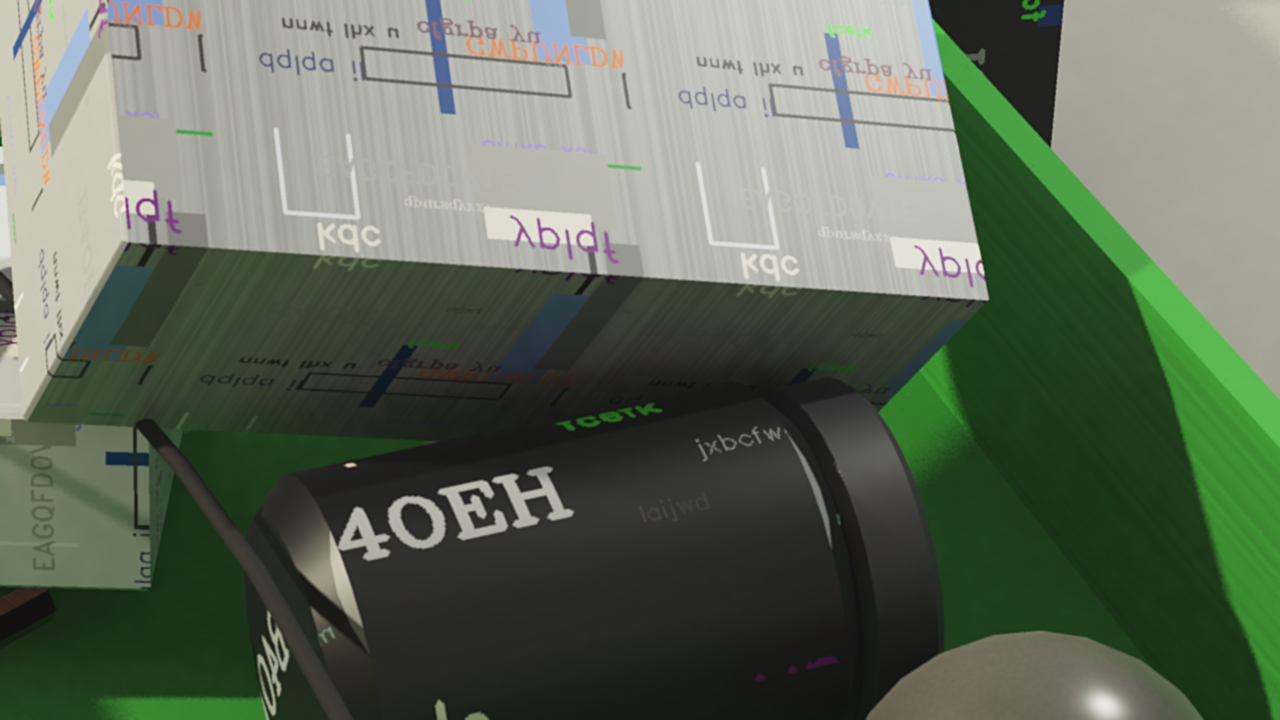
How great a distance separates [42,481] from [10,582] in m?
0.021

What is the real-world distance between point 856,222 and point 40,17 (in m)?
0.146

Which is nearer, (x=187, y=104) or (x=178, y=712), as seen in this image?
(x=187, y=104)

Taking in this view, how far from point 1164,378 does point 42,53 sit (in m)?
0.206

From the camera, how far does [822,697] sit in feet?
2.074

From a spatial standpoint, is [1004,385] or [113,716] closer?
[113,716]

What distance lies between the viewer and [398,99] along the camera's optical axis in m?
0.628

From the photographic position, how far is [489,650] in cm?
60.9

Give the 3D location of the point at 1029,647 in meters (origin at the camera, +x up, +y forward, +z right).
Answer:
(-0.046, 0.599, 0.062)

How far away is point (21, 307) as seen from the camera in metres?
0.652

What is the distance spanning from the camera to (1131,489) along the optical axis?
69.2 centimetres

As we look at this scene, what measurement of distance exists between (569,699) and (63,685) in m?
0.121

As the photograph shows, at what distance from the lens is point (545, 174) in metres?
0.633

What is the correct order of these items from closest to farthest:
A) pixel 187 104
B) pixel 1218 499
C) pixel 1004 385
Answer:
pixel 187 104 → pixel 1218 499 → pixel 1004 385

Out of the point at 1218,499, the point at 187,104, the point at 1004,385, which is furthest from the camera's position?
the point at 1004,385

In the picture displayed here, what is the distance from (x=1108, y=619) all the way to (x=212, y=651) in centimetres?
16.9

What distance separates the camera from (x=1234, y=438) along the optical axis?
649 millimetres

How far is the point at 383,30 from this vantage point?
63.4 centimetres

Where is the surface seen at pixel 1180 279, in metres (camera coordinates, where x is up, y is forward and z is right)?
(0.017, 0.814, 0.117)

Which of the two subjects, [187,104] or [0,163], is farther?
[0,163]

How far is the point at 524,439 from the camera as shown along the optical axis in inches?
25.05

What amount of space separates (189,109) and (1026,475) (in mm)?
205

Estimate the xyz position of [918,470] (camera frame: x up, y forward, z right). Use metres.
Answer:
(-0.022, 0.749, 0.056)
